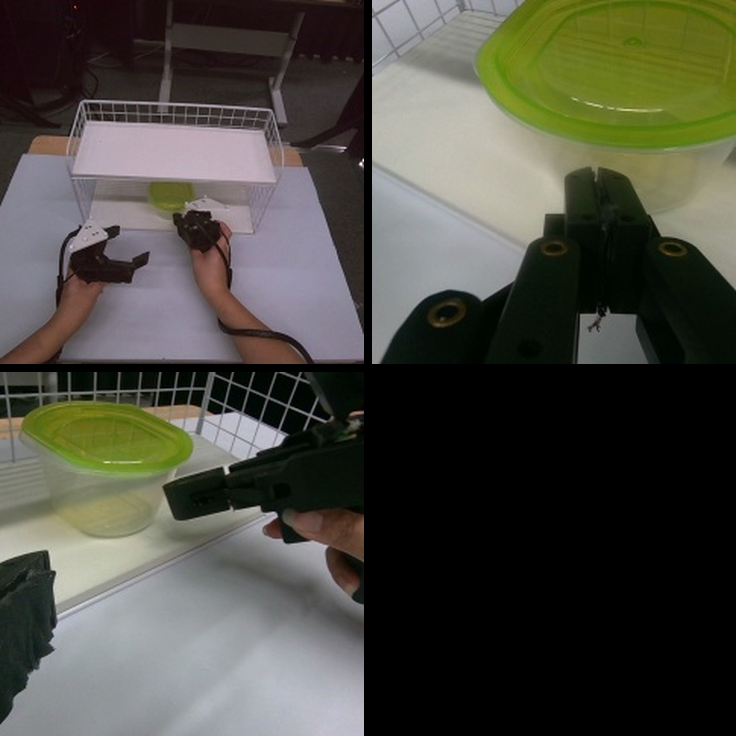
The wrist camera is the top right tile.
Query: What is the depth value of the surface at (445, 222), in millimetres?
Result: 169
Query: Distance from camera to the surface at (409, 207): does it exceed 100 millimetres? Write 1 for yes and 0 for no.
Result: 1
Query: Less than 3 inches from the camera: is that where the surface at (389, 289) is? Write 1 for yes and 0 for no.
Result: 0
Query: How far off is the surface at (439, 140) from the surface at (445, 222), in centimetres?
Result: 4.8
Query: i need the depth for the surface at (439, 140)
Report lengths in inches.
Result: 7.3
